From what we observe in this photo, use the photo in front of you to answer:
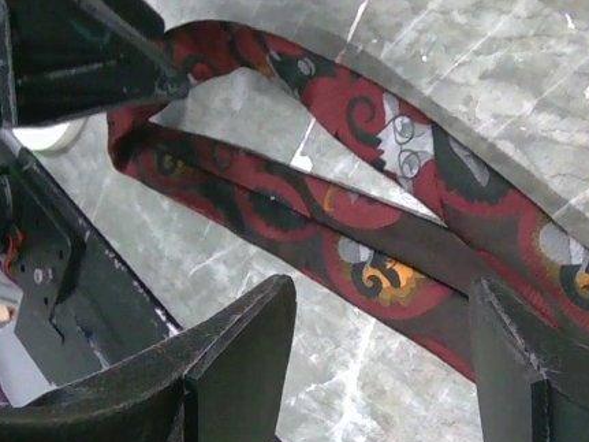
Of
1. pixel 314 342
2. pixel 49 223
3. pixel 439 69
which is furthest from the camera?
pixel 49 223

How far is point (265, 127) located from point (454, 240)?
0.418ft

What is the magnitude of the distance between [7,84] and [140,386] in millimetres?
202

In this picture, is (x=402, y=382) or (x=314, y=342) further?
(x=314, y=342)

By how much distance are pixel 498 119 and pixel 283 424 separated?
0.19 metres

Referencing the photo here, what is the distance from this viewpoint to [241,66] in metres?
0.33

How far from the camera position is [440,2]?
24.4 cm

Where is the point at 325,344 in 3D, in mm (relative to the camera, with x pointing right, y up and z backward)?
(16, -60, -293)

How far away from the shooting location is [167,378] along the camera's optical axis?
0.283 ft

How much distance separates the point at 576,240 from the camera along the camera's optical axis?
0.656ft

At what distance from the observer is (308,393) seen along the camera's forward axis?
11.90 inches

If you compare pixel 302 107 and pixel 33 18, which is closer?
pixel 33 18

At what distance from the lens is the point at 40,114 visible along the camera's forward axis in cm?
27.0

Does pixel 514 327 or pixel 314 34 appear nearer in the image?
pixel 514 327

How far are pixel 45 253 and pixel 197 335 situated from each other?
1.260ft

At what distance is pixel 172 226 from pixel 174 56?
0.10 metres

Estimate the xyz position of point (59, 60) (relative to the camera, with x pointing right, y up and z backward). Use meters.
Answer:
(-0.094, 0.066, -0.263)

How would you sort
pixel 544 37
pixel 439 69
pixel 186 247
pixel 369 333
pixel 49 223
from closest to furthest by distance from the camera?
pixel 544 37
pixel 439 69
pixel 369 333
pixel 186 247
pixel 49 223

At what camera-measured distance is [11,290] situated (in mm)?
507

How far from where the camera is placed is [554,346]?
0.291 feet

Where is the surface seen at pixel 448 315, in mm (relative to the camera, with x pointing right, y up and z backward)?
(64, -39, -239)

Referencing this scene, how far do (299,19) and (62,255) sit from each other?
250 mm

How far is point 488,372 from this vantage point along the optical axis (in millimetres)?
109
